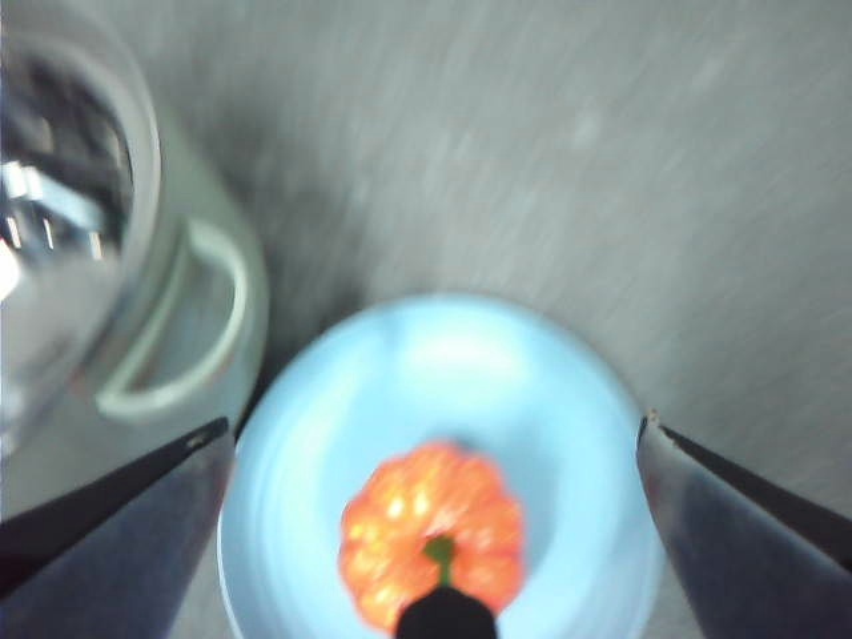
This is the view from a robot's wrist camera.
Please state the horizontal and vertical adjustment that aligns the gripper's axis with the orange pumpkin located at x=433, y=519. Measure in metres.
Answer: Left: 0.001 metres, down: 0.088 metres.
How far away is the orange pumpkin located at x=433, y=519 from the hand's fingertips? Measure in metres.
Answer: 0.116 metres.
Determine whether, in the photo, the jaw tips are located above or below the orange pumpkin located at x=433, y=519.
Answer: Above.
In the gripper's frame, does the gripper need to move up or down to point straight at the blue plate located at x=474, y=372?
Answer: Down.
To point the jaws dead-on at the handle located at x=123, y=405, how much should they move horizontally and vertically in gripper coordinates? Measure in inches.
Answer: Left: 4.2 inches, down: 1.2 inches.
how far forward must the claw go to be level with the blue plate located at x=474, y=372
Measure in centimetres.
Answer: 17.0 centimetres.
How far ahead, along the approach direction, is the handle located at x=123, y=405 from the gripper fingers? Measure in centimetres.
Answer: 6.5 centimetres.
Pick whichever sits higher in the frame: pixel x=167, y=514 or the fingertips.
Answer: The fingertips.
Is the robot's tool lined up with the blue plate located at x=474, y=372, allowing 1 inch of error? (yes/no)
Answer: No.
